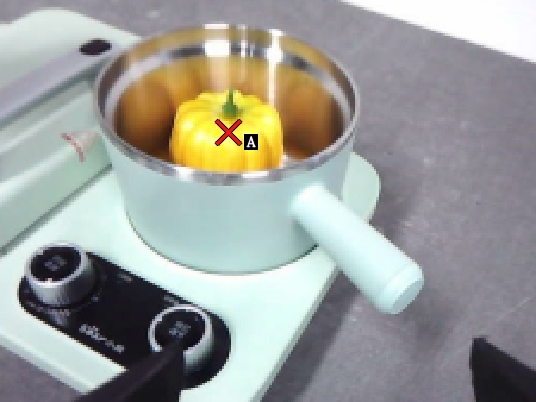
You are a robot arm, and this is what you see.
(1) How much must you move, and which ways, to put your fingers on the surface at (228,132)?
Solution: Left by 0.067 m; up by 0.024 m; forward by 0.223 m
